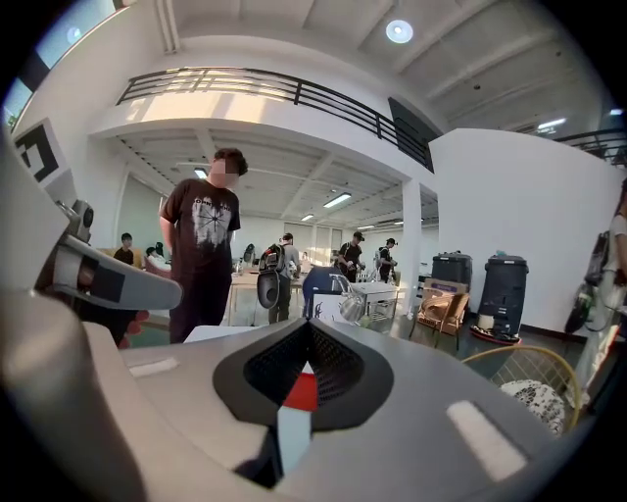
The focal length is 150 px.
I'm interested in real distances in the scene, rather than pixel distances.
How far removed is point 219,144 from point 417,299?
4321 millimetres

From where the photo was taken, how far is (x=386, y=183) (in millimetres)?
2929

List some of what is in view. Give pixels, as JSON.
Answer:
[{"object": "red tray", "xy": [302, 389]}]

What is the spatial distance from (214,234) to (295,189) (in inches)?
130.17

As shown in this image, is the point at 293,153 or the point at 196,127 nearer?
the point at 196,127

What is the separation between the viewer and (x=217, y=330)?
1.472 feet

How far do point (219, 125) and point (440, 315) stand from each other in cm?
318.0

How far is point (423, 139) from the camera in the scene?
8.657 ft

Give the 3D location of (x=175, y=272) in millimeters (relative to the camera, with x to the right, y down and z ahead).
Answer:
(-744, 137, 639)

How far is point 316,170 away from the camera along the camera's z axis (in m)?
2.496

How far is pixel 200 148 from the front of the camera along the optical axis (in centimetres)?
194.0

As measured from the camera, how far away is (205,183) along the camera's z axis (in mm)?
754

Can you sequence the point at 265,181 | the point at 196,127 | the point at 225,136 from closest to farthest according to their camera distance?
the point at 196,127, the point at 225,136, the point at 265,181

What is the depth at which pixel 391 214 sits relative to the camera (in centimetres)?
439.6

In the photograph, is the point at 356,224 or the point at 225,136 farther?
the point at 356,224

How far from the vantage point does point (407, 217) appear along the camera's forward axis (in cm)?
224.8

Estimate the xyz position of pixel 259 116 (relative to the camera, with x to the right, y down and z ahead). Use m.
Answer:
(-0.596, -1.488, 1.306)

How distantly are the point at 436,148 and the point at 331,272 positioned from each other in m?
3.523
